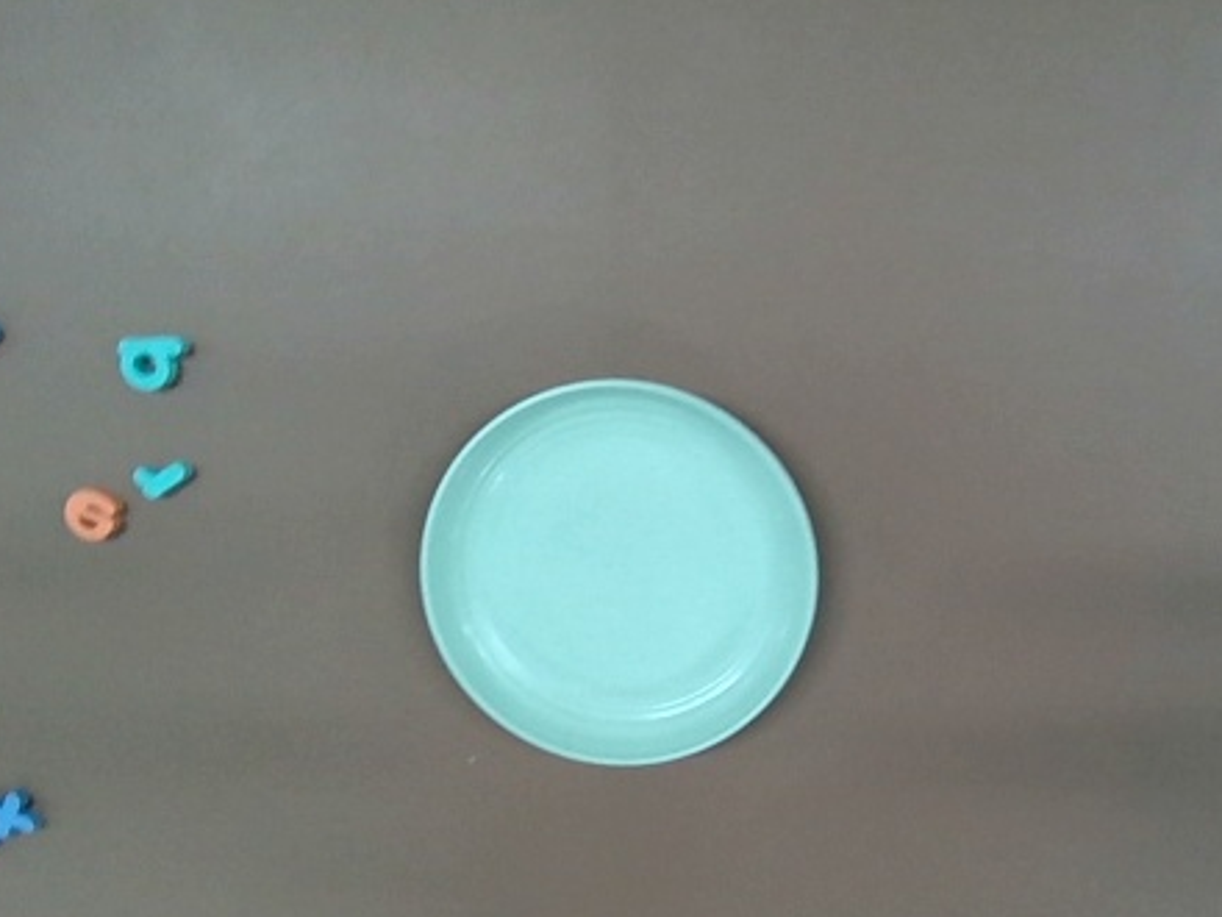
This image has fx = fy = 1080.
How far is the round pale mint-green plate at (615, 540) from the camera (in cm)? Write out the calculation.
Physical span: about 19.8 cm
Edges: (420, 572), (815, 572)
Span in the image = 815 - 420 = 395 px
Depth = focal length * physical span / span in the image = 1080 * 19.8 / 395 = 54.1 cm
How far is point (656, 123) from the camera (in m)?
0.51
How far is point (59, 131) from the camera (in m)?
0.51
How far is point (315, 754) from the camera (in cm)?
59.5
